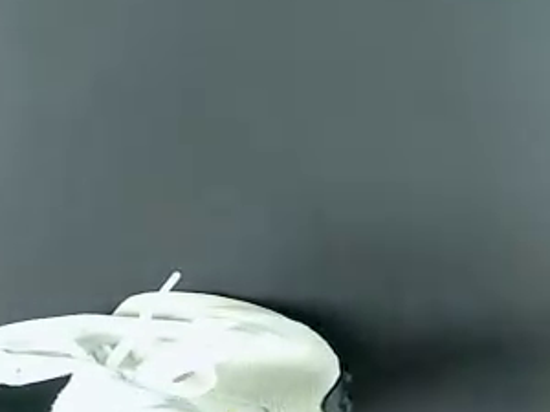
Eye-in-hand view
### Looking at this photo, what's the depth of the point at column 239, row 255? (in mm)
~200 mm

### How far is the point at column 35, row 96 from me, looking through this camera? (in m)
~0.22 m

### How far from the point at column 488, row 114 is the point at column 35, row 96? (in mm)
~289 mm

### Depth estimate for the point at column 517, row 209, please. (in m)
~0.20 m

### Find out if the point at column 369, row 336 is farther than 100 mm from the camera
yes

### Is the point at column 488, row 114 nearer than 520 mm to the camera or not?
yes

